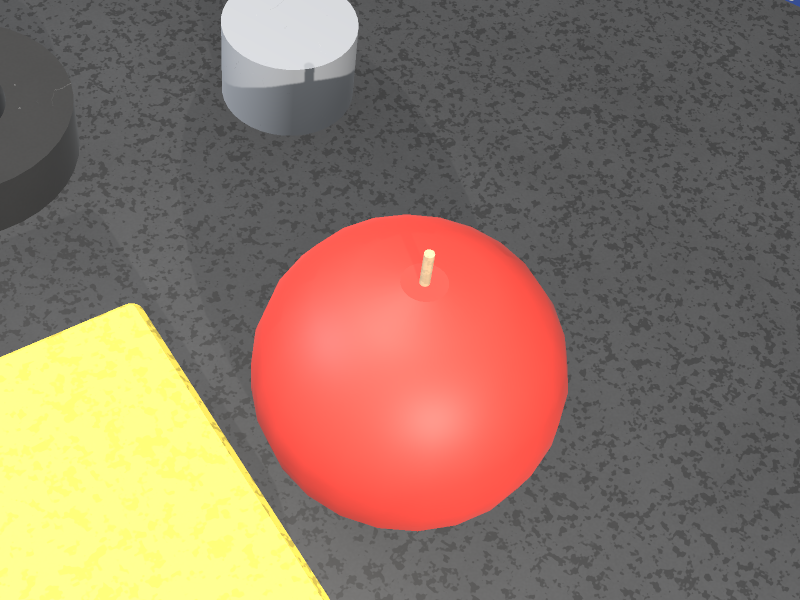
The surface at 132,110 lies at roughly 43.4 centimeters from the camera.
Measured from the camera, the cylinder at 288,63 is 41.3 centimeters away.
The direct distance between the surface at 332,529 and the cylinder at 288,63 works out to 14.3 centimeters.
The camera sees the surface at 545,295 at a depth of 33.1 centimeters.
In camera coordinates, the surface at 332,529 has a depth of 35.2 centimeters.
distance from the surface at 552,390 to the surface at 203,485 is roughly 8.4 centimeters
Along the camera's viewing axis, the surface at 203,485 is 32.1 centimeters out.
